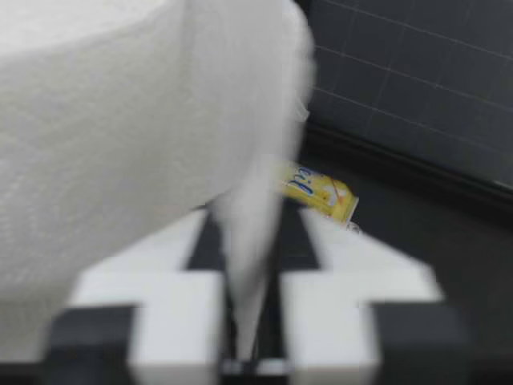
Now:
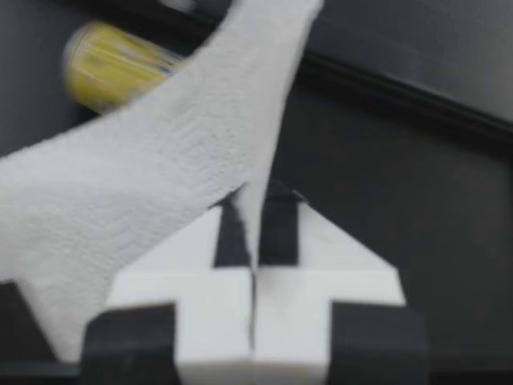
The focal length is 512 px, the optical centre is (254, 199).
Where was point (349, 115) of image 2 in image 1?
[461, 223]
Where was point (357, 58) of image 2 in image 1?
[467, 167]
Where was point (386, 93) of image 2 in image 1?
[497, 201]
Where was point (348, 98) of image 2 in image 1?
[459, 205]
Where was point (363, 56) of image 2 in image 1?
[473, 165]
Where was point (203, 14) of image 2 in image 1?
[322, 127]
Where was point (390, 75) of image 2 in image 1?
[500, 183]
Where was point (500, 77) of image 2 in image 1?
out of view
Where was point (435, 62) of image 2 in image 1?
out of view
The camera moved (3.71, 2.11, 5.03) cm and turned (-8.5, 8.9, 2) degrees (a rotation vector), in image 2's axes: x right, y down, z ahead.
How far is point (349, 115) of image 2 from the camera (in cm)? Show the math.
Match in image 1: (461, 223)
Lens distortion: small
Without the rotation = (461, 223) rotated by (8.5, -8.9, -2) degrees = (373, 142)
Parallax in y = 142 - 115 = 27 px
Pixels from centre = 142 - 199 = -57 px
Depth = (focal length * move down - pixels from centre * move ahead) / parallax = (512 * 2.11 - (-57) * 5.03) / 27 = (1080.32 - (-286.71)) / 27 = 1367.03 / 27 = 50.6 cm
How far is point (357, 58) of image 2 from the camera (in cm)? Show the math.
Match in image 1: (467, 167)
Lens distortion: small
Without the rotation = (467, 167) rotated by (8.5, -8.9, -2) degrees = (379, 87)
Parallax in y = 87 - 58 = 29 px
Pixels from centre = 87 - 199 = -112 px
Depth = (focal length * move down - pixels from centre * move ahead) / parallax = (512 * 2.11 - (-112) * 5.03) / 29 = (1080.32 - (-563.36)) / 29 = 1643.68 / 29 = 56.7 cm
